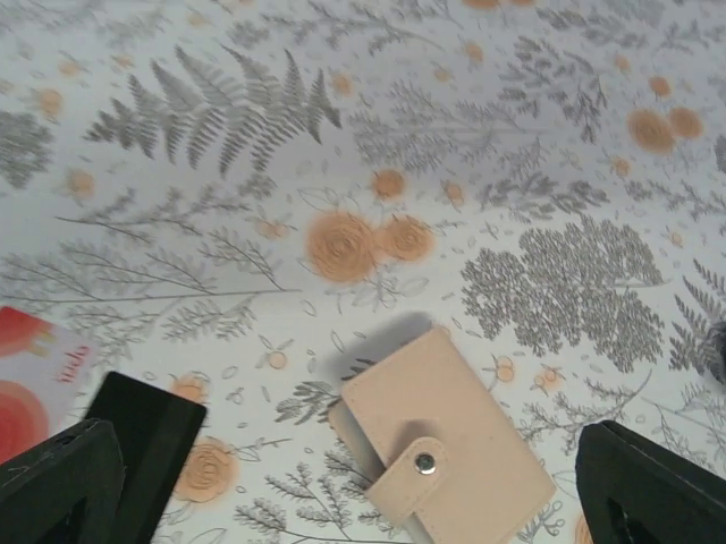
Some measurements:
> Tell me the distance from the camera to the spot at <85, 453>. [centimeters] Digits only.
8.1
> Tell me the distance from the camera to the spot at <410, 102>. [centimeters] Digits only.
34.7
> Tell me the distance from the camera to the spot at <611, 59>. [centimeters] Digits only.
41.9
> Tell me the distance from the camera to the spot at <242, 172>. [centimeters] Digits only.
29.6
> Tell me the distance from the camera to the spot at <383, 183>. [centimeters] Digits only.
31.9
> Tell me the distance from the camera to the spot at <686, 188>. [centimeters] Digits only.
38.6
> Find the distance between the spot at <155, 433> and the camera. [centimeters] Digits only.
23.4
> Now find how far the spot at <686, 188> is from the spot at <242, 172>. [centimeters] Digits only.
33.5
